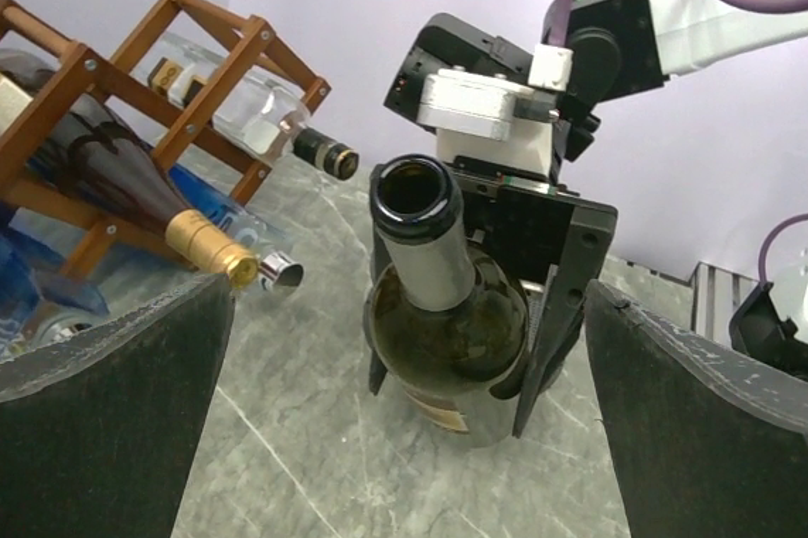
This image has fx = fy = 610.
> If the wine bottle at pixel (447, 315) and the blue bottle at pixel (26, 307) were packed into a tray keeping their left-to-right order from the photo, which end would the blue bottle at pixel (26, 307) go in, left or right? Answer in JSON.
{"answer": "left"}
> Judging sizes from this photo as if everything were the same distance away, would you overestimate or underestimate the size of the wine bottle at pixel (447, 315) relative to the blue bottle at pixel (26, 307)? Answer in JSON.
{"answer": "overestimate"}
> With only the camera's flash as light, would the blue bottle at pixel (26, 307) receive more flash light than the wine bottle at pixel (447, 315)? Answer in JSON.
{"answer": "no"}
> If the wine bottle at pixel (447, 315) were pushed straight away from the blue bottle at pixel (26, 307), which way would it move from the camera's view, right or left? Answer in JSON.
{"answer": "right"}
